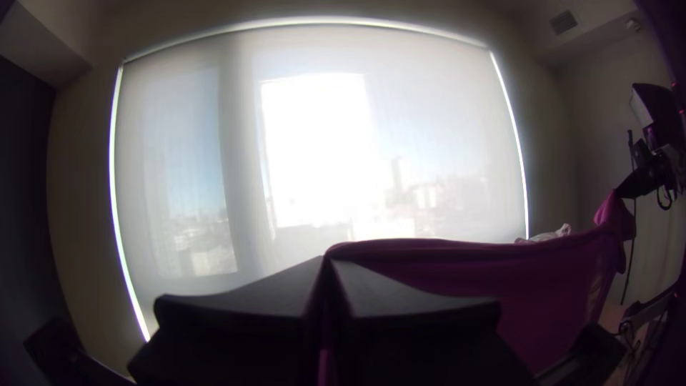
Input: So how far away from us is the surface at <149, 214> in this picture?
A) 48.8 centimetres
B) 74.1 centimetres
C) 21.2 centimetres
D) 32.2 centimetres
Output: B)
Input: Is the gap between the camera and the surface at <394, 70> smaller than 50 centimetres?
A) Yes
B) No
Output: B)
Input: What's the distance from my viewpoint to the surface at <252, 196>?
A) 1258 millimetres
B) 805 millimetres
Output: B)
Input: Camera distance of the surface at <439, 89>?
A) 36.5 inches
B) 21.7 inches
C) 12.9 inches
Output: A)
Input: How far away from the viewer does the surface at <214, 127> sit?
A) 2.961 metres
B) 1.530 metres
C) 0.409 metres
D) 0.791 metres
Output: D)
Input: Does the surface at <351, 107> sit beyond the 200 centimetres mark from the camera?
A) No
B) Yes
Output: A)
